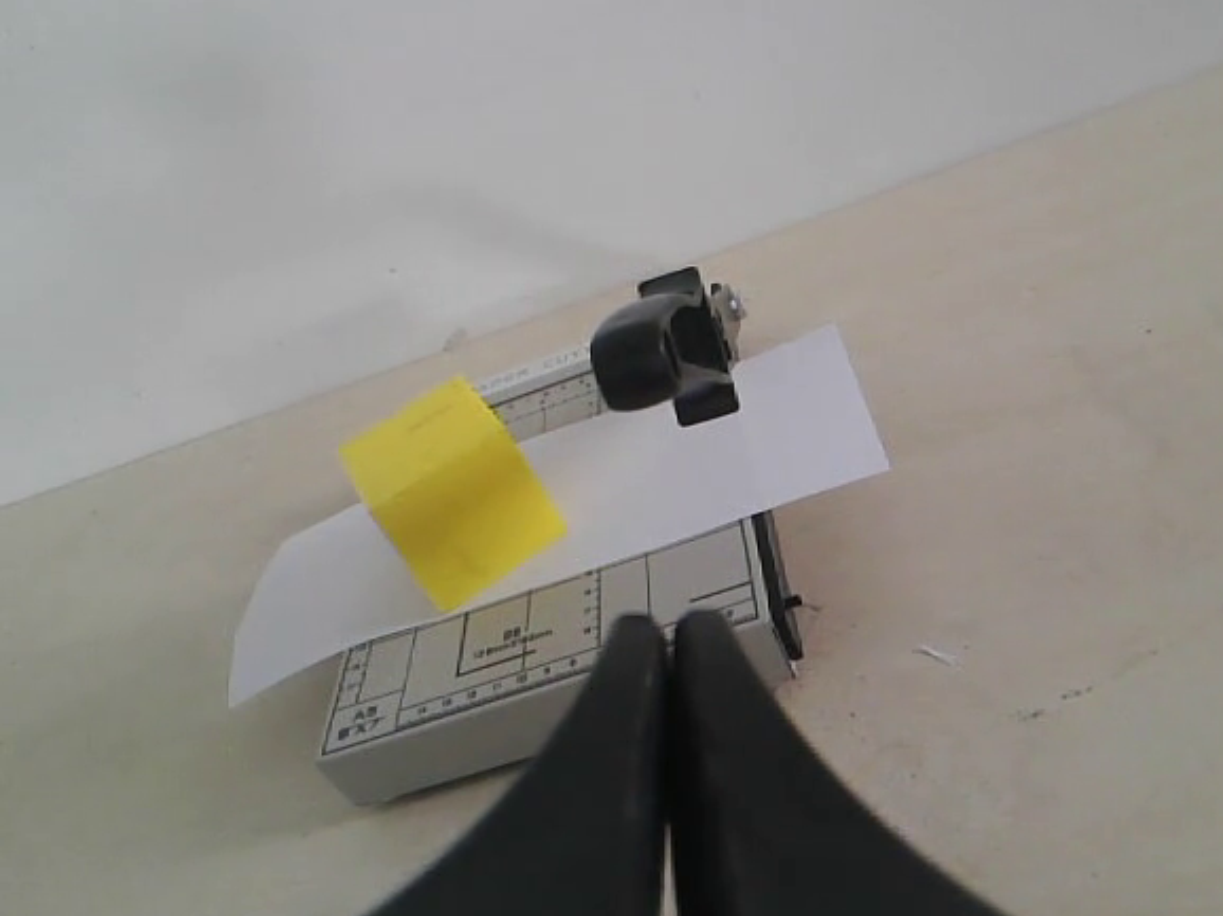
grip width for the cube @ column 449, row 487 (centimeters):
6.0
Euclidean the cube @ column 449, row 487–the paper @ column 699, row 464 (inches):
4.1
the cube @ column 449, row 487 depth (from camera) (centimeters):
40.2
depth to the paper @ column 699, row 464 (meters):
0.439
